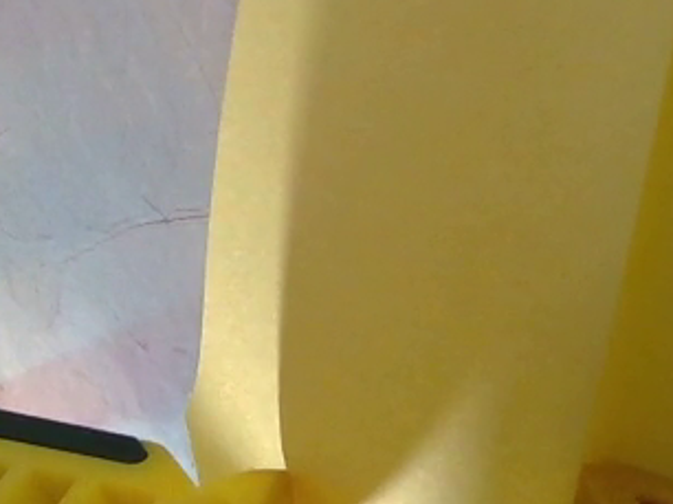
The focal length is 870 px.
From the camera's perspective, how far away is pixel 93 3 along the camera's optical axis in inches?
5.73

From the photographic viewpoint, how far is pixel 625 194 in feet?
0.23

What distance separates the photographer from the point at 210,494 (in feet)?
0.29

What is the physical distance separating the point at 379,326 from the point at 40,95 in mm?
114

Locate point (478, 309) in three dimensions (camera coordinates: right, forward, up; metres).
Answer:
(0.014, 0.083, -0.005)

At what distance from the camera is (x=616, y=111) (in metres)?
0.07

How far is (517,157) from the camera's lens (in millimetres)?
76

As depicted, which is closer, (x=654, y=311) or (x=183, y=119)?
(x=654, y=311)

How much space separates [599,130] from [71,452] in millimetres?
102

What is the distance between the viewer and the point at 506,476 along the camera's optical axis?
87mm

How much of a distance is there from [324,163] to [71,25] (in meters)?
0.08

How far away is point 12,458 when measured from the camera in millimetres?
138

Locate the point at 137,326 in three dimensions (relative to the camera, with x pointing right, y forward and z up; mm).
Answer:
(-40, 181, -15)

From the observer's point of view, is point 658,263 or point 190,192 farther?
point 190,192

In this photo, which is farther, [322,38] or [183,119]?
[183,119]

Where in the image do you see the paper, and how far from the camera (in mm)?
[495,56], 74 mm

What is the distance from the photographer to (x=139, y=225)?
0.531 feet
